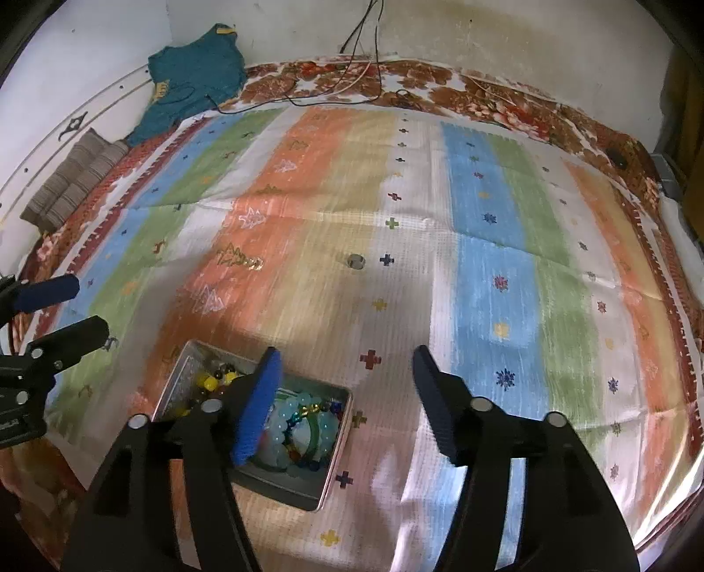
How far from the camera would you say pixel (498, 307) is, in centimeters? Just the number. 27.0
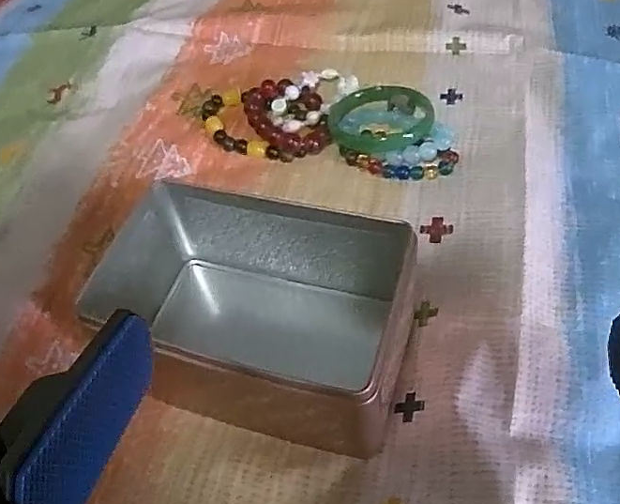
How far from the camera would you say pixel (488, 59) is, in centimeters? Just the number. 40.7
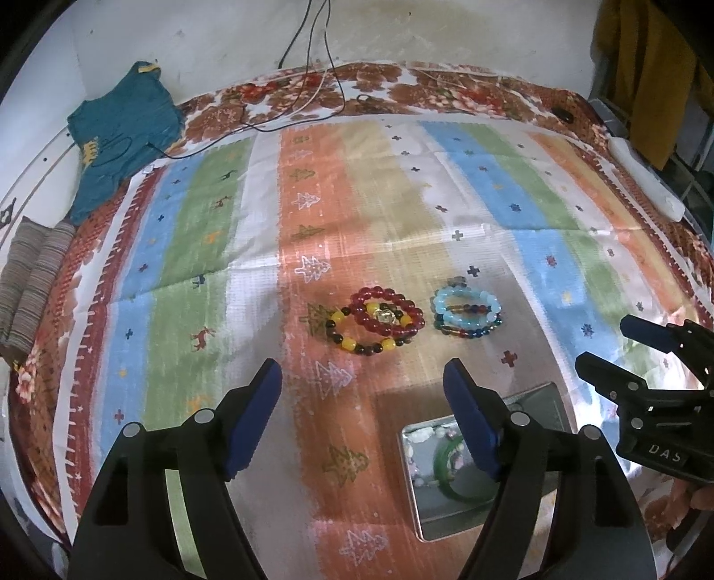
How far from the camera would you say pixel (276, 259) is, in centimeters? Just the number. 32.3
